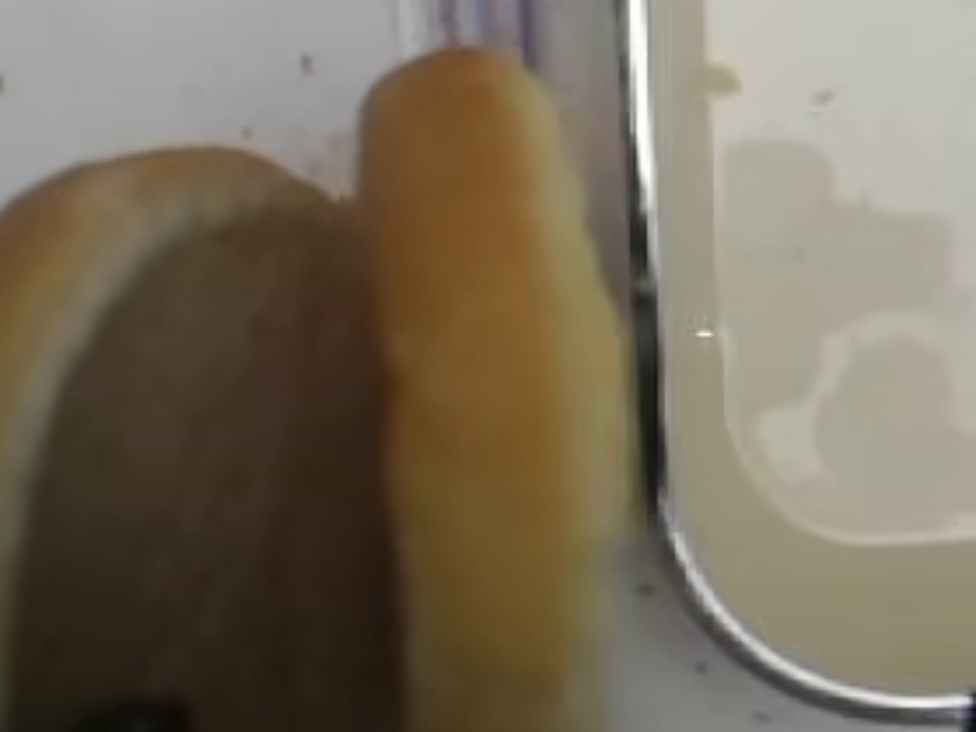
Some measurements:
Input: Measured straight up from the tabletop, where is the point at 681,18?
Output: Roughly 0.0 cm
